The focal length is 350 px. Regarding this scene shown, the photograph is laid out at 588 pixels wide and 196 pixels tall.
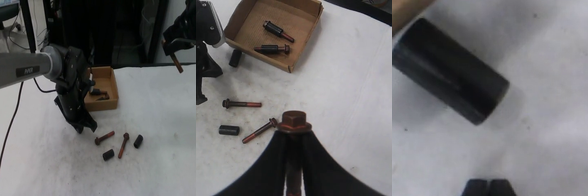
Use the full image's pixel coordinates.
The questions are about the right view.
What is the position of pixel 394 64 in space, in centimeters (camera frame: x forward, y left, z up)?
(10.4, 2.8, 1.0)

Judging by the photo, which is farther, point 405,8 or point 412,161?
point 412,161

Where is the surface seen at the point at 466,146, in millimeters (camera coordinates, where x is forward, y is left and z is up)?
(119, 8, -16)

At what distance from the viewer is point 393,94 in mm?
115

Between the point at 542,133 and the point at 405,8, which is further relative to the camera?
the point at 542,133

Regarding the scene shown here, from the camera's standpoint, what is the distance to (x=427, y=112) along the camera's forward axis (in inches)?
4.58

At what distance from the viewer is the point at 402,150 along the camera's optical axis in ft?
0.38

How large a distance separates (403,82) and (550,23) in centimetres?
5.2

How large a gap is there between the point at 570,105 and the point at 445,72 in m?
0.04

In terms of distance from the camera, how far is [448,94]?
0.10m

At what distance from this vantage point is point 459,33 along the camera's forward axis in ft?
0.38

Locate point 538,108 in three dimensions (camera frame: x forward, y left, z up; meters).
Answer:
(0.120, -0.016, -0.004)

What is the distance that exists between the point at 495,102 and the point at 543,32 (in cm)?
3.1

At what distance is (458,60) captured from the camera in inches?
4.07

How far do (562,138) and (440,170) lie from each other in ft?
0.14

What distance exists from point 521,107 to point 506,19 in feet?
0.10

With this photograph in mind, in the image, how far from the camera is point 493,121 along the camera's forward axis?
119 millimetres

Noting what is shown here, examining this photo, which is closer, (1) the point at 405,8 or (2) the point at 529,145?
(1) the point at 405,8

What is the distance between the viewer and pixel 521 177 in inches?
4.79

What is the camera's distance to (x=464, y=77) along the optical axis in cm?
10.3
